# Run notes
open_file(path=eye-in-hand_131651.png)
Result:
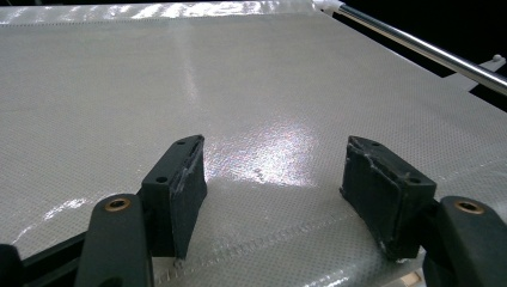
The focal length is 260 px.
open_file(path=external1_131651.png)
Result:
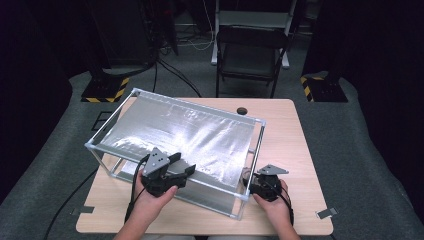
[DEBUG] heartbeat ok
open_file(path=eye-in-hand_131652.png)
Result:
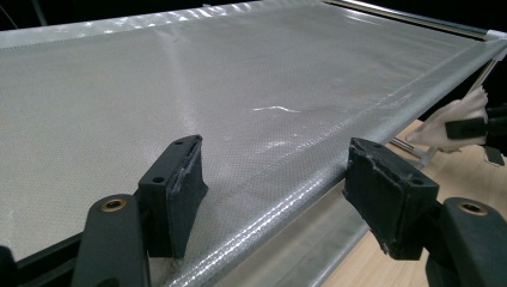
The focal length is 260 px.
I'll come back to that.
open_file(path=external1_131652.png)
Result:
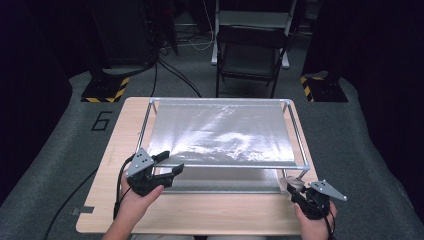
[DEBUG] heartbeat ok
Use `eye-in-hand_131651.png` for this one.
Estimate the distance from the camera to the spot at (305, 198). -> 11.6cm
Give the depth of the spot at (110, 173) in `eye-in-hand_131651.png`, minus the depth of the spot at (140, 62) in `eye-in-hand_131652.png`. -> -13.6cm
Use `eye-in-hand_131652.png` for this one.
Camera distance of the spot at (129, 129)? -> 18.3cm
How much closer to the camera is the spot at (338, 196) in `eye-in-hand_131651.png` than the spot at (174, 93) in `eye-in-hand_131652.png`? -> 10.3cm
